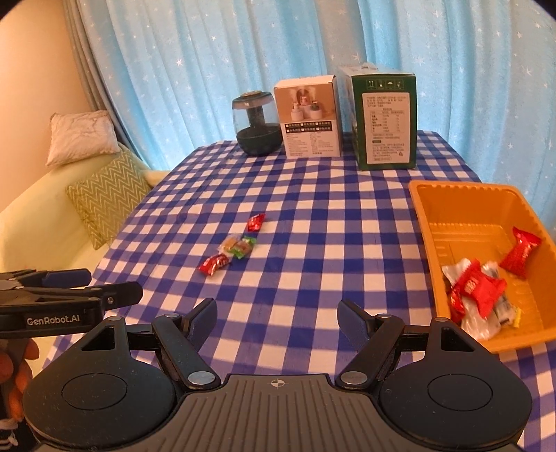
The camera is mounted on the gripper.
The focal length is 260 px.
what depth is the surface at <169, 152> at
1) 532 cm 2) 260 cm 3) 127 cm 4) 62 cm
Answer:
3) 127 cm
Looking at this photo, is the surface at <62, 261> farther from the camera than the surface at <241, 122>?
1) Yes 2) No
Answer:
1) Yes
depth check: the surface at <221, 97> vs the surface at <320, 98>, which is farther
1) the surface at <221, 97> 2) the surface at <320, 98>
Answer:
1) the surface at <221, 97>
